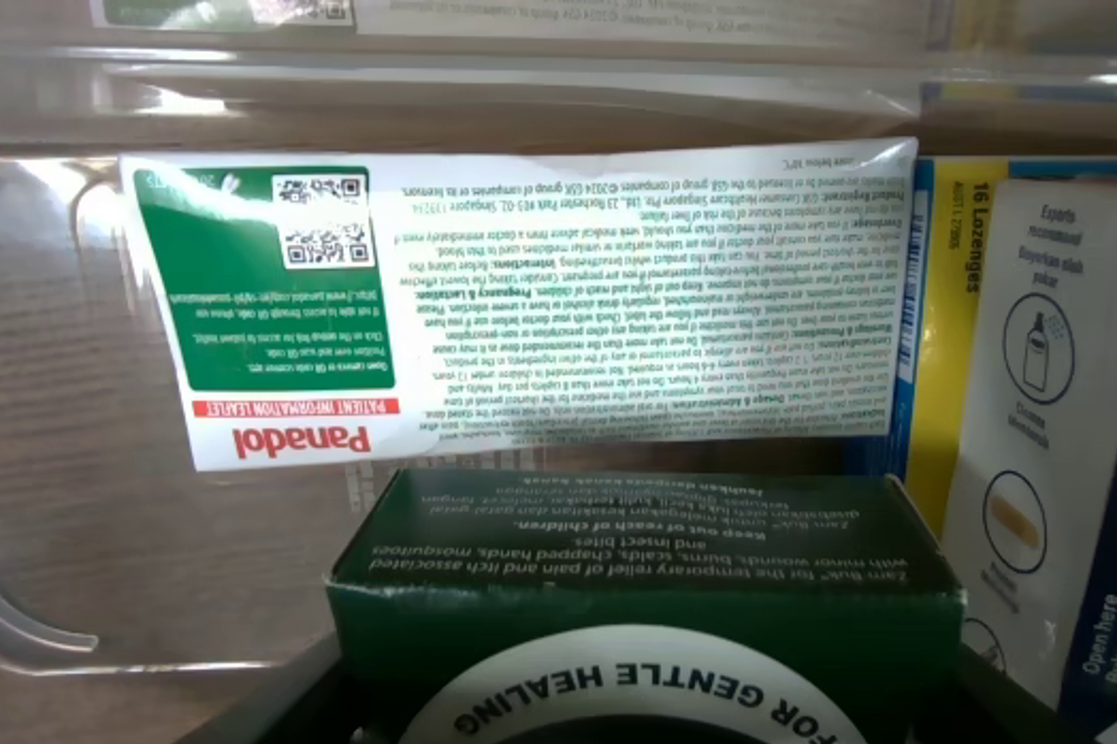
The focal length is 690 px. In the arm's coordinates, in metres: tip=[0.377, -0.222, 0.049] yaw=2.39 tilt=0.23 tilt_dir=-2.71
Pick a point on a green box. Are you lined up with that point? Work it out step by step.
Green box: at (627, 565)
Spot straight below the gripper: (639, 630)
Offset right in the picture ~ -0.003 m
Offset up in the picture ~ 0.022 m
Picture right, in the arm's axes = (cos(yaw), sin(yaw)) = (cos(2.39), sin(2.39)) = (-0.731, 0.683)
Picture up, in the arm's axes = (-sin(yaw), cos(yaw)) = (-0.683, -0.731)
Move = offset right * picture right + offset up * picture up = -0.003 * (-0.731, 0.683) + 0.022 * (-0.683, -0.731) = (-0.013, -0.018) m
Goal = tip + move = (0.377, -0.222) + (-0.013, -0.018) = (0.364, -0.240) m
Length of the move = sqrt((-0.013)**2 + (-0.018)**2) = 0.022 m
Lined up (within 0.02 m)? 0.022 >= 0.02, so no
